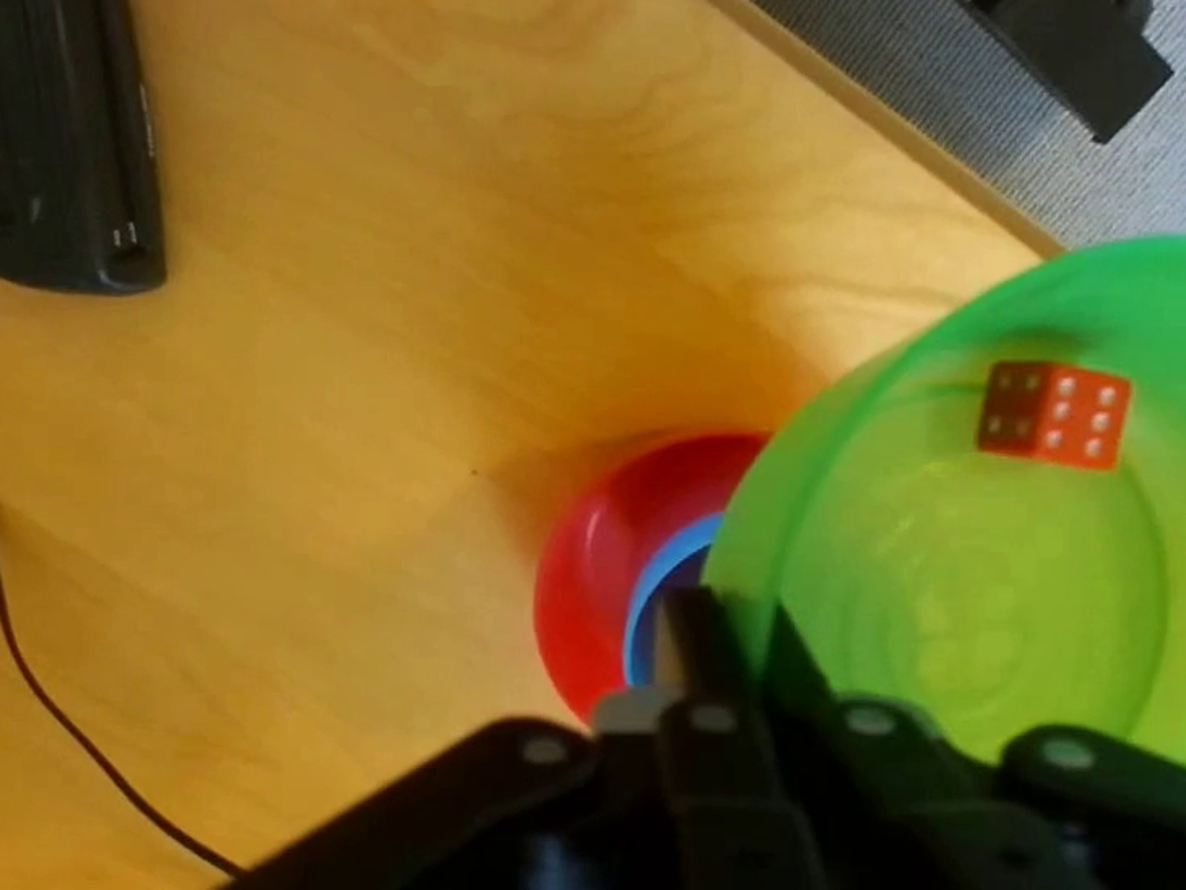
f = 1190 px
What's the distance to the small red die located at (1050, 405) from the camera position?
Approximately 19.5 cm
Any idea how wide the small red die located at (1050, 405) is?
Approximately 1.6 cm
